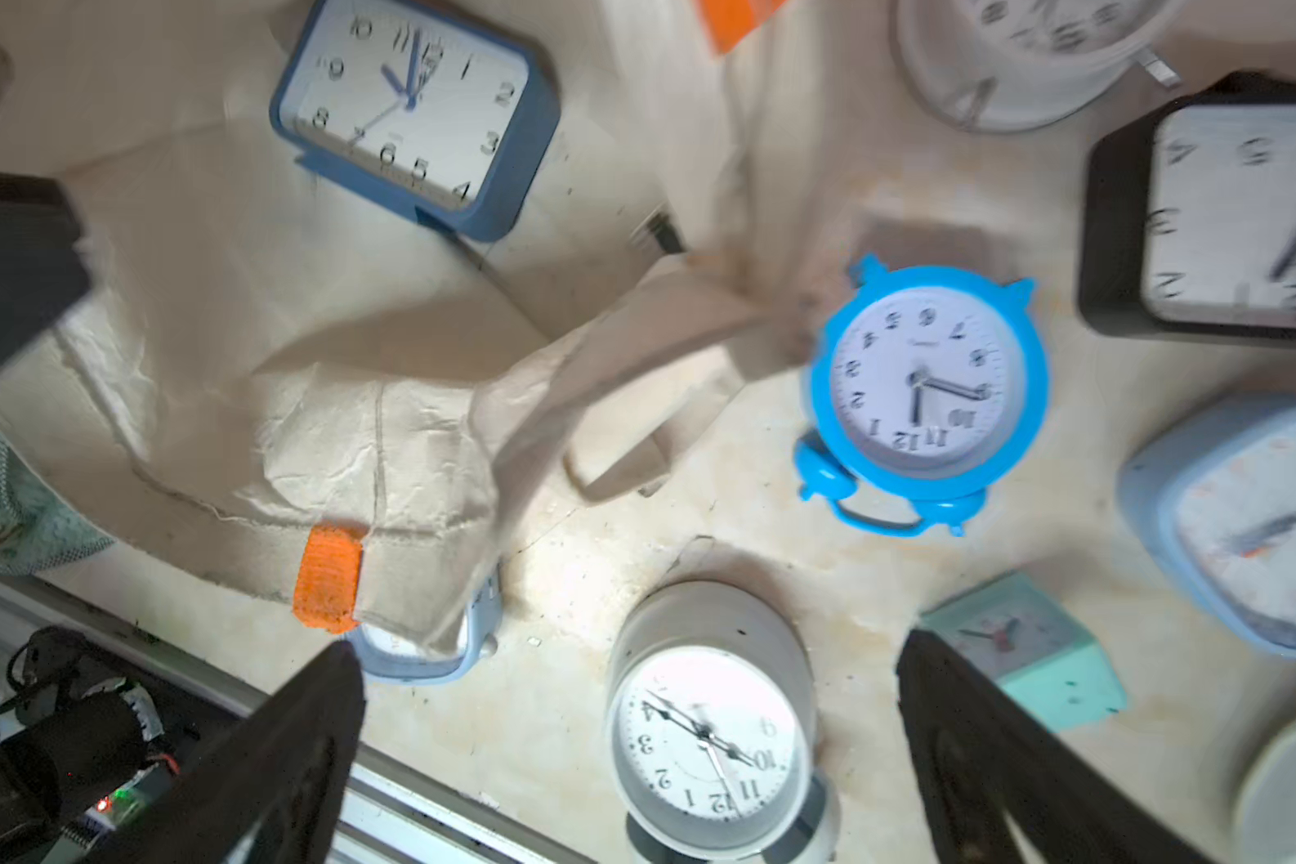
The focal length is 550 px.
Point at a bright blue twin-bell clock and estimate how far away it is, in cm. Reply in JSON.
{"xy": [927, 383], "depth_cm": 26.7}
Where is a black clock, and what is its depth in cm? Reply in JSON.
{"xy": [1257, 214], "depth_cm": 23.9}
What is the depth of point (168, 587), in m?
0.392
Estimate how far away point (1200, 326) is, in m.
0.239
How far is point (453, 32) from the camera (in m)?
0.302
